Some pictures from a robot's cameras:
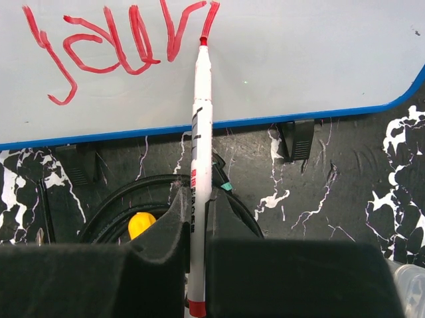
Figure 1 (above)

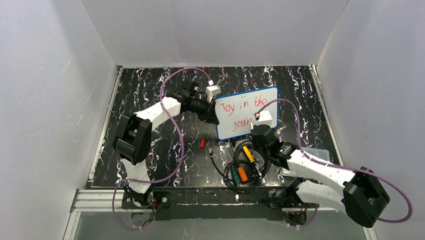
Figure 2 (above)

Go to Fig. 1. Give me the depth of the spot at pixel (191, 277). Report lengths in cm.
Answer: Approx. 10.0 centimeters.
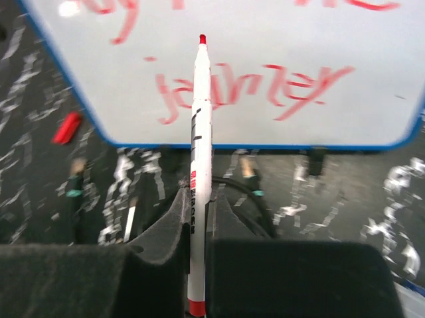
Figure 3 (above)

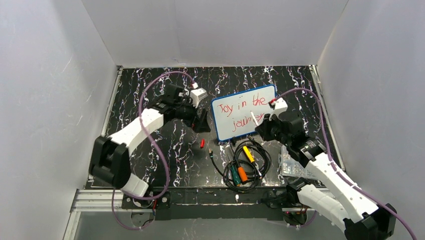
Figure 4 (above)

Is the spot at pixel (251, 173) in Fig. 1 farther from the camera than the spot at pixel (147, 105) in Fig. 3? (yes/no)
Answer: No.
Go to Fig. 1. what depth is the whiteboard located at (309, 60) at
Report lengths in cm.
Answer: Approx. 15.2 centimeters.
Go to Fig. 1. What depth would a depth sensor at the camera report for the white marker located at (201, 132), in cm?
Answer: Approx. 13.6 centimeters.
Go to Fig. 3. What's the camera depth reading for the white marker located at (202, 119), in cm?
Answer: Approx. 13.4 centimeters.
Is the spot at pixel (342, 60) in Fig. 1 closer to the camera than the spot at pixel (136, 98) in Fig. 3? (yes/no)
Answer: Yes.
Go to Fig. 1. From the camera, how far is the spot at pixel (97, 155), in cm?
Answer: Approx. 21.7 centimeters.
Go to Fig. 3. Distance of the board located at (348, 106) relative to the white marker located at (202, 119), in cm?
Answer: Approx. 14.6 centimeters.
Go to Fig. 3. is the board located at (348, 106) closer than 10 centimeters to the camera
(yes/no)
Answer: No.
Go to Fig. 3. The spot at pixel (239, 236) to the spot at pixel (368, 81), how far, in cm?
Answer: Approx. 18.1 centimeters.
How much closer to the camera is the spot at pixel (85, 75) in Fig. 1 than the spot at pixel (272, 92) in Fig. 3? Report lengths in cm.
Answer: 8.0 centimeters.
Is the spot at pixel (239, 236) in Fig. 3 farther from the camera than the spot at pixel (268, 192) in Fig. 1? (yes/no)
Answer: No.
